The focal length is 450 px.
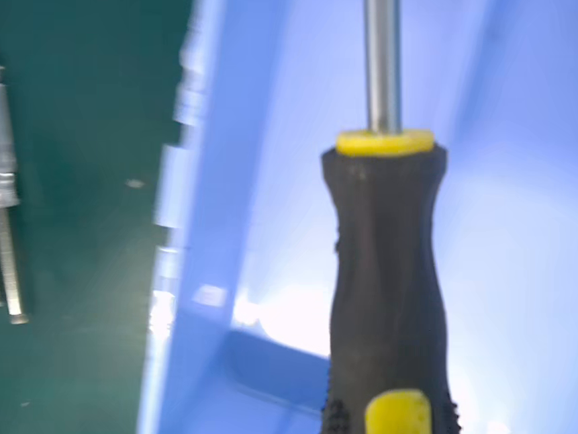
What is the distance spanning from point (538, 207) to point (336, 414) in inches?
7.19

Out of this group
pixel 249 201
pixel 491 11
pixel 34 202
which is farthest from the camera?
pixel 34 202

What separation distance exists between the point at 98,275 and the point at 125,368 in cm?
5.8

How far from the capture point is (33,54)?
28.4cm

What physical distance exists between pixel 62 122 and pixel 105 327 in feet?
0.379

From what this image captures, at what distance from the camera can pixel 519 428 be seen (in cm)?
22.6

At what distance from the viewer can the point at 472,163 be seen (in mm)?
214

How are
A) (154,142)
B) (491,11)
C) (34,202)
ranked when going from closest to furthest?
1. (491,11)
2. (154,142)
3. (34,202)

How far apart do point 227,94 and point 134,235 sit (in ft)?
0.417

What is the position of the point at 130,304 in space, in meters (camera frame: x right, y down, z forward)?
(-0.092, 0.051, 0.296)

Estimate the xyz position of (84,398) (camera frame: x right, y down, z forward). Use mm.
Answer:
(-129, 112, 320)

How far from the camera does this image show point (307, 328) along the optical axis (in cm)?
25.8

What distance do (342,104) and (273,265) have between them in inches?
3.55

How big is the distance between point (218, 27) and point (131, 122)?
12.2 centimetres

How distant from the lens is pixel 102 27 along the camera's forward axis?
26.8cm

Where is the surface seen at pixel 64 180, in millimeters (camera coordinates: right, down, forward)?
(-125, -18, 293)

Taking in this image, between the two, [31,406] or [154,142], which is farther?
[31,406]

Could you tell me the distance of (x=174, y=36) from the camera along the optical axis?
25.6 centimetres

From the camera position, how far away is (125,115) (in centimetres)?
27.3

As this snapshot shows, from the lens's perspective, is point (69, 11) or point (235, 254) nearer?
point (235, 254)

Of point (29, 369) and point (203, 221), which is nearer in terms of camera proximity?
point (203, 221)

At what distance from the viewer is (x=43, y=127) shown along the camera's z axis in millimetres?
291

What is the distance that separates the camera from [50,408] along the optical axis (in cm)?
33.0
